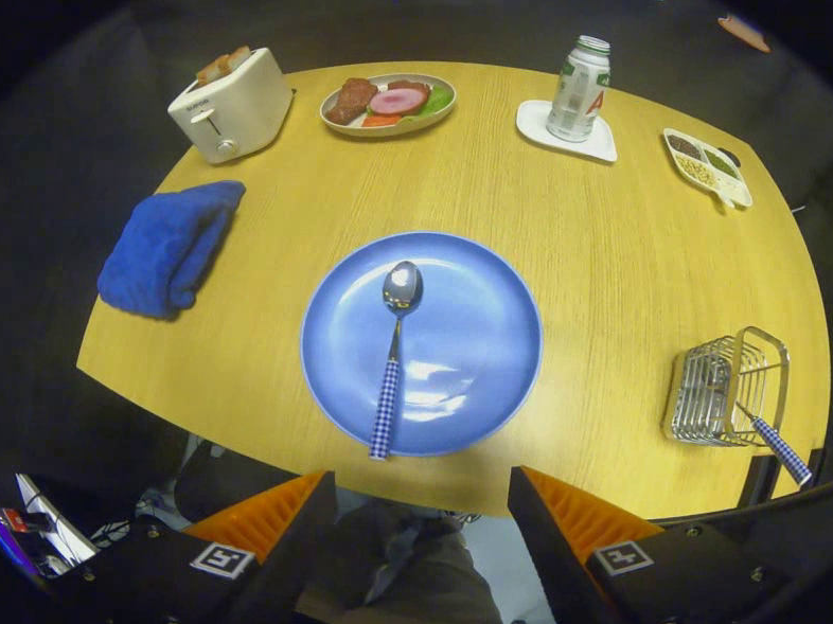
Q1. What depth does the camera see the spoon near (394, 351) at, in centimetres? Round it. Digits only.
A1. 30

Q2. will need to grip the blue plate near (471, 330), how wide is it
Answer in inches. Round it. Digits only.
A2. 8

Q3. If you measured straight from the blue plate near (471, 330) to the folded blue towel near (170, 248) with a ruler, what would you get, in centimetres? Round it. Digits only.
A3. 33

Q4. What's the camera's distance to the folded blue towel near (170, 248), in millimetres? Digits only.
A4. 283

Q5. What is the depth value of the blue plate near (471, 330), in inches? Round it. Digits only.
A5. 12

